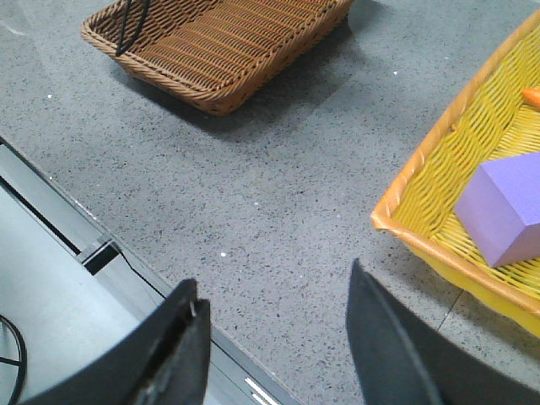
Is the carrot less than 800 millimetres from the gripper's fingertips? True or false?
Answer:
True.
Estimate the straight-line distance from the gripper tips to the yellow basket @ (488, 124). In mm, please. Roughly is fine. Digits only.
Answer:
379
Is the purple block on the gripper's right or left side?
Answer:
right
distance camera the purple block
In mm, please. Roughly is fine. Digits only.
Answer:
305
